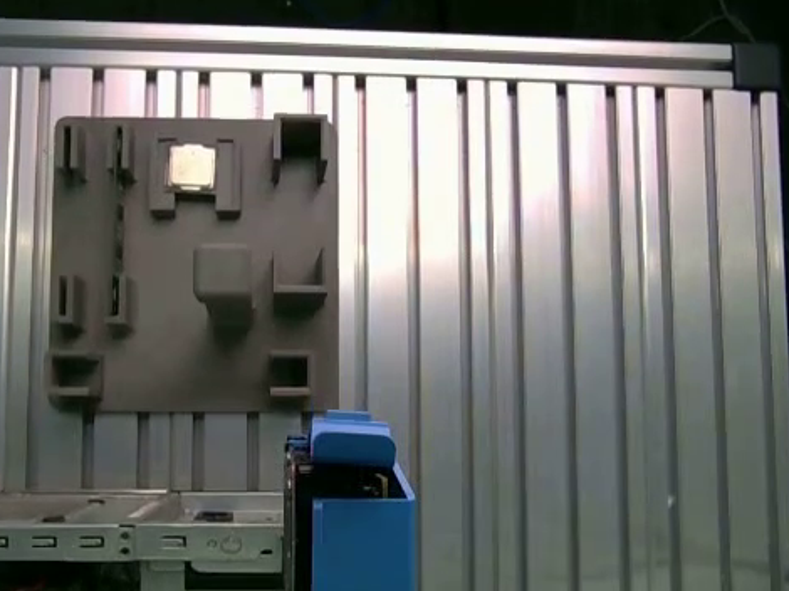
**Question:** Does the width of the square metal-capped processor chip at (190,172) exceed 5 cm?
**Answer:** no

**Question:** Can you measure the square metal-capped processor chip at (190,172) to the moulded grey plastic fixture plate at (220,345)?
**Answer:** about 12.5 cm

